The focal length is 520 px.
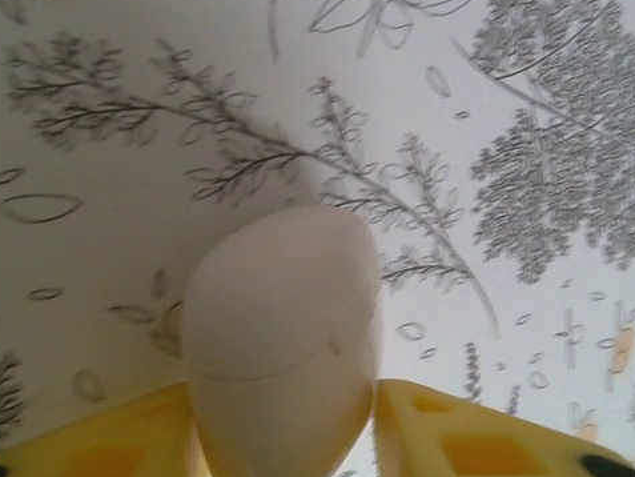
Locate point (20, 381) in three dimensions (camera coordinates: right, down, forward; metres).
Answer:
(-0.048, 0.023, 0.082)

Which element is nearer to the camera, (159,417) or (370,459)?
(159,417)

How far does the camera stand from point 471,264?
13.8 cm

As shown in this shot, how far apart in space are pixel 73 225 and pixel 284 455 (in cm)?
4.9

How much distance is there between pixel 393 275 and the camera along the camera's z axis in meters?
0.123

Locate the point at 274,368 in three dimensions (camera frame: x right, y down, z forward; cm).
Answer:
(-0.6, 1.8, 7.5)

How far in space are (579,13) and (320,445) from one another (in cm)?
13.5

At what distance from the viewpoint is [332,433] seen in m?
0.082

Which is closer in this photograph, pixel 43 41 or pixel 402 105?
pixel 43 41

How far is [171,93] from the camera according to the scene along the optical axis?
0.087 m

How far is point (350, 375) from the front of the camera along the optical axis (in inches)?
3.28

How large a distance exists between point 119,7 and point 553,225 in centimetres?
13.0

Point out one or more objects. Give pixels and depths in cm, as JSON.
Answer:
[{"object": "cream egg-shaped seamed case", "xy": [281, 321], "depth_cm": 7.6}]

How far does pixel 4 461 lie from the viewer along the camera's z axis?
0.062 metres

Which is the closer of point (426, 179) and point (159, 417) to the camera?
point (159, 417)

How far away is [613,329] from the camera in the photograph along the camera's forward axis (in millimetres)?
185

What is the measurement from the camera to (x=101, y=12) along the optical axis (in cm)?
7.8

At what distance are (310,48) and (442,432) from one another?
0.236 feet
